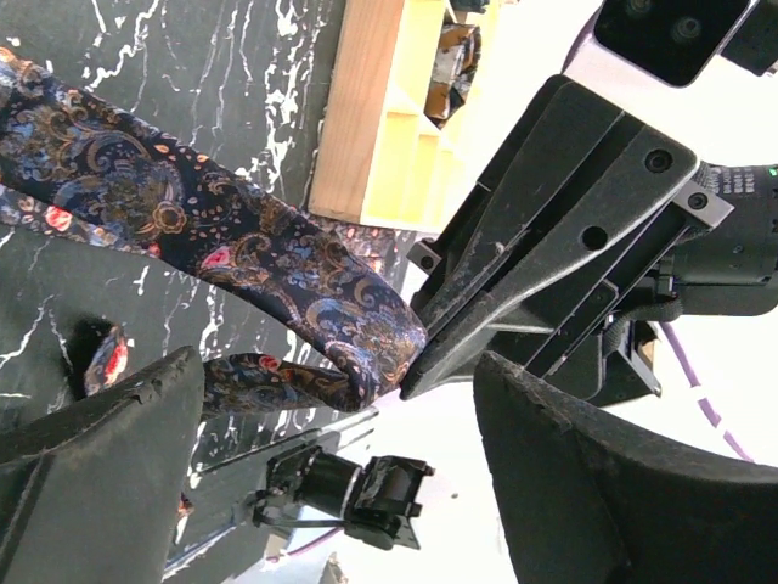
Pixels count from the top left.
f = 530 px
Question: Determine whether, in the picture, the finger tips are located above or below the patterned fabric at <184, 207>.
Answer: below

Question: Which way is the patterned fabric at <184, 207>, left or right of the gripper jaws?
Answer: left

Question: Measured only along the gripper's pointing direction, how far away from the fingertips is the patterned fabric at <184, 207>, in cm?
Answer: 3.1 centimeters

